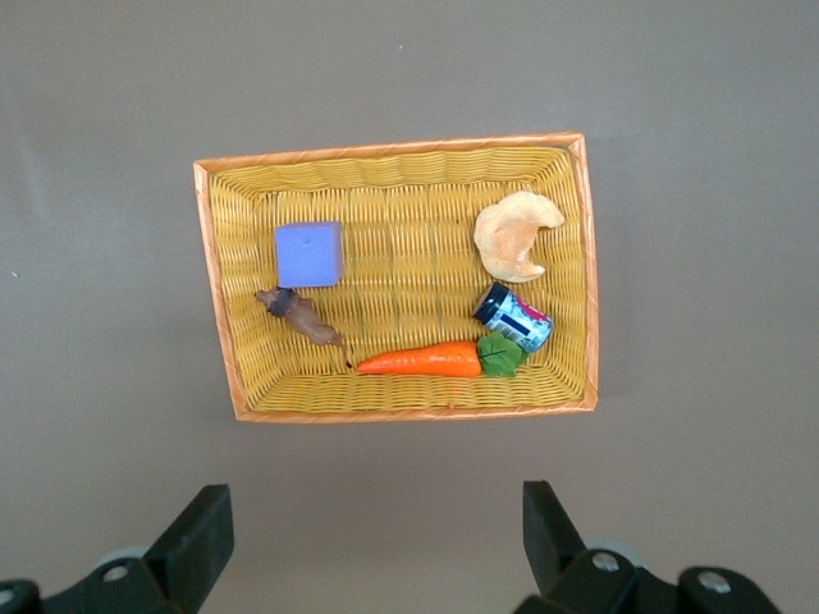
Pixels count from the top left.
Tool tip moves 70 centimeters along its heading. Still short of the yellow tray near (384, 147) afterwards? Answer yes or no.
No
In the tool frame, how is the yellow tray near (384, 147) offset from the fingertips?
1.3 centimeters to the left; 17.9 centimeters up; 34.1 centimeters forward
